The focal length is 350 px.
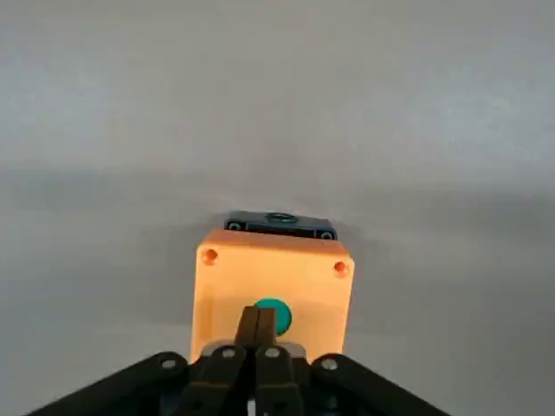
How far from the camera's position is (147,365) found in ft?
0.332

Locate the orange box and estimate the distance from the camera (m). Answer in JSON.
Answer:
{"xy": [223, 280], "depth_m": 0.167}

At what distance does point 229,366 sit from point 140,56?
208 mm

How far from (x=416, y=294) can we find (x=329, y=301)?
11.2 centimetres

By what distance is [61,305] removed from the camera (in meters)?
0.253

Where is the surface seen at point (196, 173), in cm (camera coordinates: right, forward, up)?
(-5.6, 23.9, 2.4)

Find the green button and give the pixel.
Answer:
[281,319]

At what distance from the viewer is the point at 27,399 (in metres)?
0.265

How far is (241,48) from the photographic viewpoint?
0.745ft

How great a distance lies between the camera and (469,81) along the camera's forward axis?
0.228 metres

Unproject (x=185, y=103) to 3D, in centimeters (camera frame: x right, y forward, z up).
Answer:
(-6.1, 23.2, 7.0)

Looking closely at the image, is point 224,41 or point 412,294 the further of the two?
point 412,294

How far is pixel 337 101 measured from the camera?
23.1 cm

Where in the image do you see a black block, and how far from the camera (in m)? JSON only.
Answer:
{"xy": [253, 221], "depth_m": 0.213}

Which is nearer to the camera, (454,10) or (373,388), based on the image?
(373,388)

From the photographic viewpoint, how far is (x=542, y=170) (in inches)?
9.32

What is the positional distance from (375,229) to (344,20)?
0.141 metres

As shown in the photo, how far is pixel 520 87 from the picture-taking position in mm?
229

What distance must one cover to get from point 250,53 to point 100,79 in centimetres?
10.2
